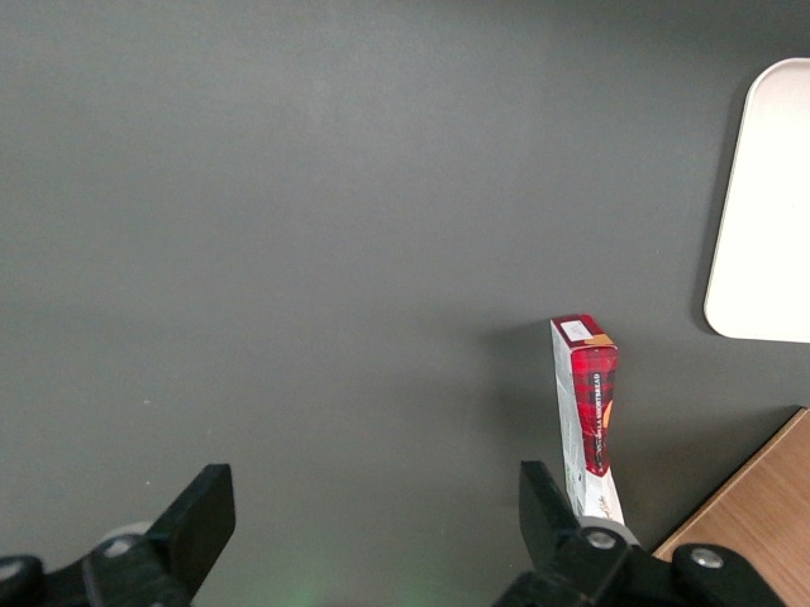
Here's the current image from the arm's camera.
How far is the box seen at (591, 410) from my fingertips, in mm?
Around 323mm, I'd say.
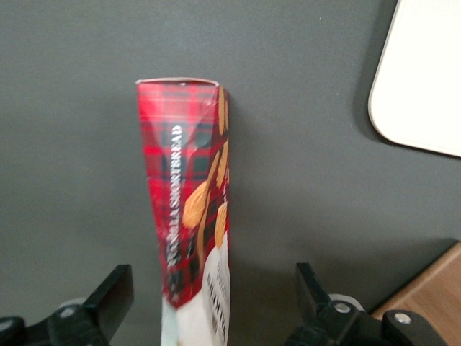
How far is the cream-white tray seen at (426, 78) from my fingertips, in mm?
Around 225mm, I'd say.
